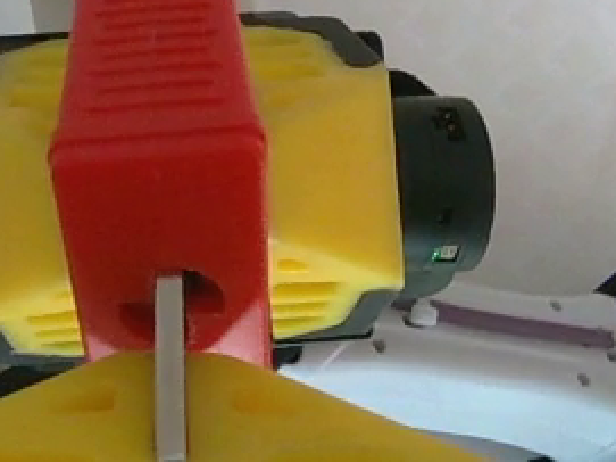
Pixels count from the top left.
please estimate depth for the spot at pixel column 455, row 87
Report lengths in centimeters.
Close to 72.0cm.
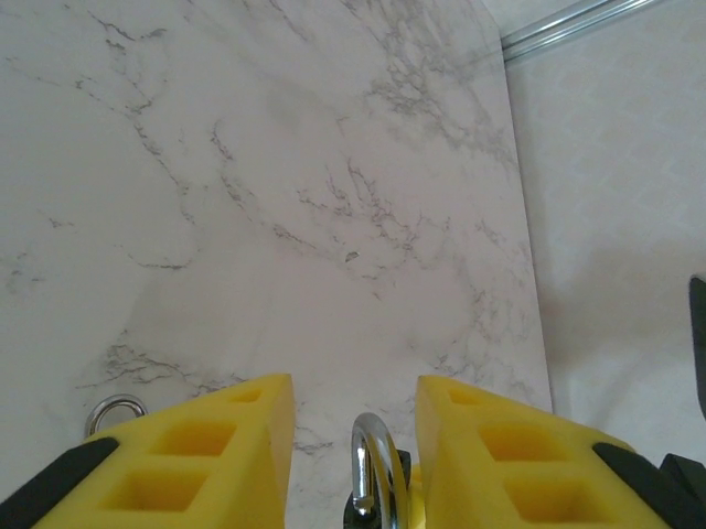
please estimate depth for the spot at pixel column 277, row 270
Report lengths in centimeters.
Close to 21.3cm.
